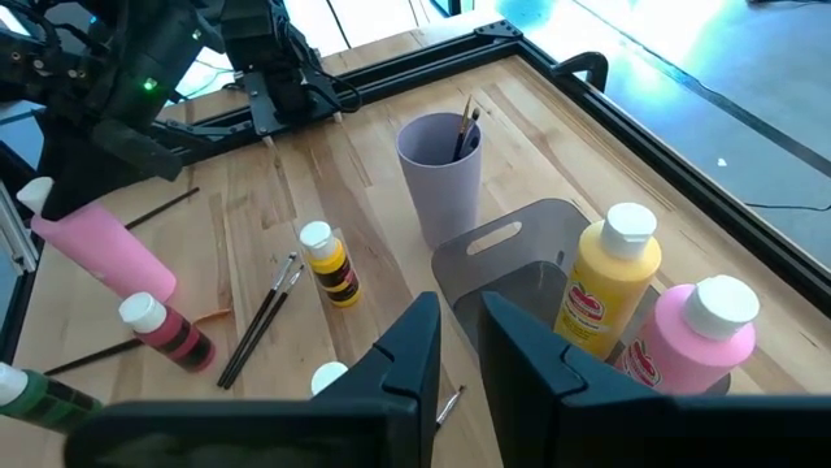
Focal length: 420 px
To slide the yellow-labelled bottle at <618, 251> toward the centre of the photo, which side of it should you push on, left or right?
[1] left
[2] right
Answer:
[2] right
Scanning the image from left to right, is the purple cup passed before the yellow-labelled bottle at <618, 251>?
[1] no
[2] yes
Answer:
[2] yes
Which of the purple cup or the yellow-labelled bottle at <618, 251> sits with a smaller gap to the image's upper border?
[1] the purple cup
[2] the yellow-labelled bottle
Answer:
[1] the purple cup
